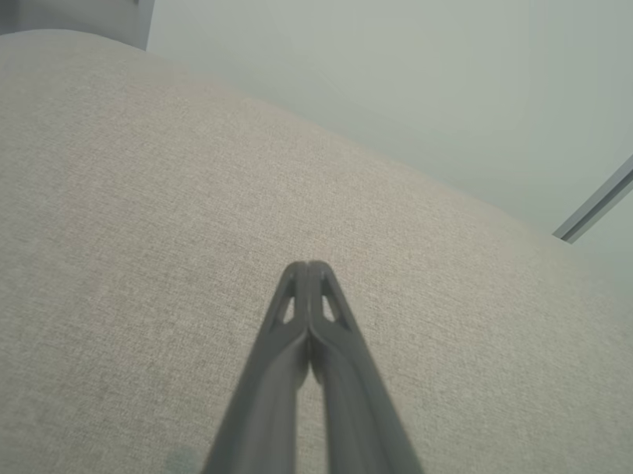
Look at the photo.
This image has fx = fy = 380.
### Quick one: depth of the point at (220, 377)? Measure in cm.
18.6

### If you measured straight from the point at (538, 128) to the point at (320, 10) with a ruler, what would you get? Measure in cm.
45.1

### Please tell me the depth of the point at (238, 258) as seen from the camera. Measure in cm.
23.8

